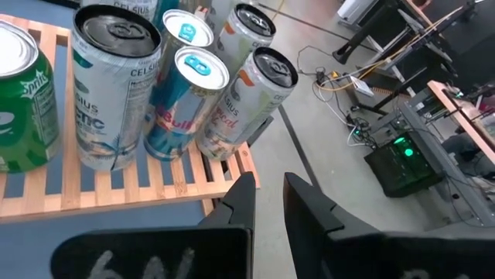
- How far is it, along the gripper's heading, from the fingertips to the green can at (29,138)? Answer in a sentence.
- The approach-axis offset between the TCP and the green can is 8.2 cm.
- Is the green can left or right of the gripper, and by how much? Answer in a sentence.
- In the left-right direction, the green can is displaced from the claw by 18.2 cm left.
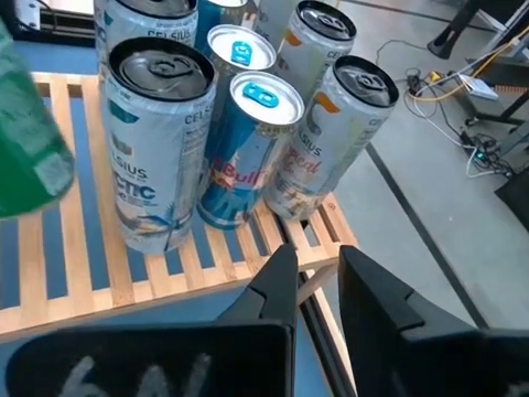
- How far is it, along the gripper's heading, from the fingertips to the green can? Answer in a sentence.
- The approach-axis offset between the TCP and the green can is 8.5 cm.
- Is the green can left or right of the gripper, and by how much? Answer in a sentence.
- In the left-right direction, the green can is displaced from the claw by 16.3 cm left.
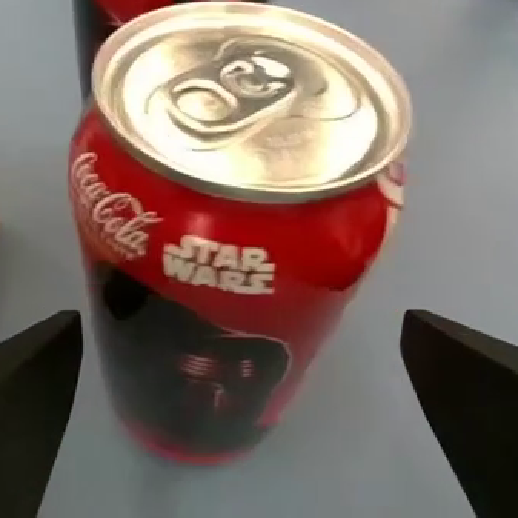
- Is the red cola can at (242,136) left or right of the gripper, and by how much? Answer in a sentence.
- In the left-right direction, the red cola can at (242,136) is displaced from the claw by 0.2 cm left.
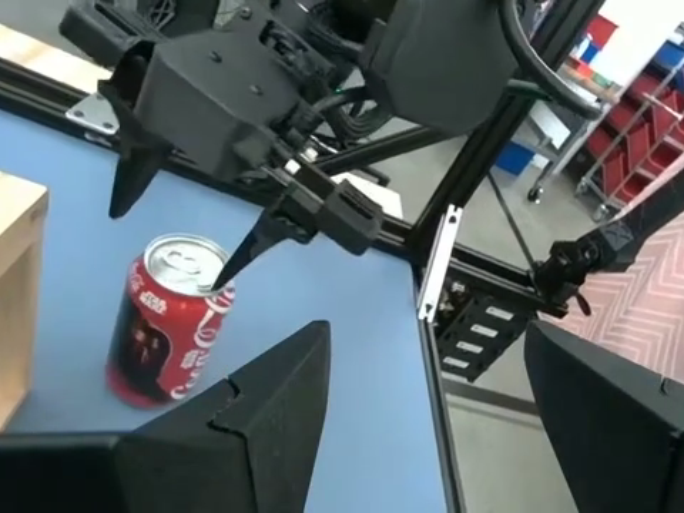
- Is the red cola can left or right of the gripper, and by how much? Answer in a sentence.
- In the left-right direction, the red cola can is displaced from the claw by 14.0 cm left.
